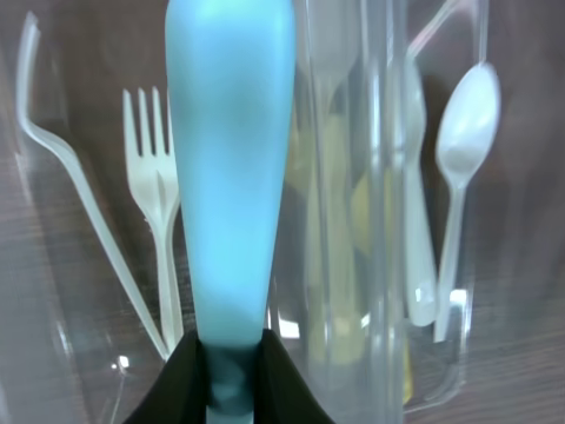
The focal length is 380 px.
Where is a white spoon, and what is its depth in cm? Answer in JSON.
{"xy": [419, 253], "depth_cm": 23.5}
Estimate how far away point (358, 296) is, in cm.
23.2
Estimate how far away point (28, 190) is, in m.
0.18
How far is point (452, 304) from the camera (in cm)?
24.9
